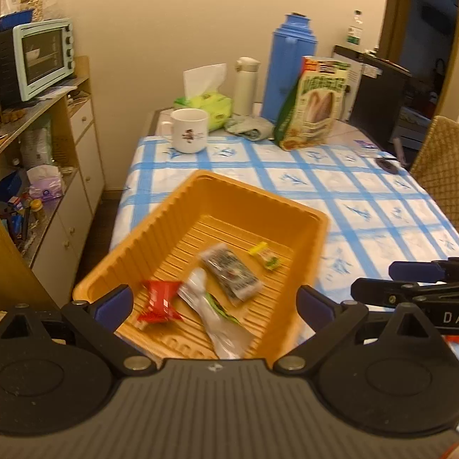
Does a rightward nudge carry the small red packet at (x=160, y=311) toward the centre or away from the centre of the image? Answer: Toward the centre.
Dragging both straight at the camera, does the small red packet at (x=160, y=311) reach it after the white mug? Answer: No.
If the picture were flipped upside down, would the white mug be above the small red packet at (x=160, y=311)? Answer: No.
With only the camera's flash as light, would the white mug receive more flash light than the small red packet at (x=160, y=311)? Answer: No.
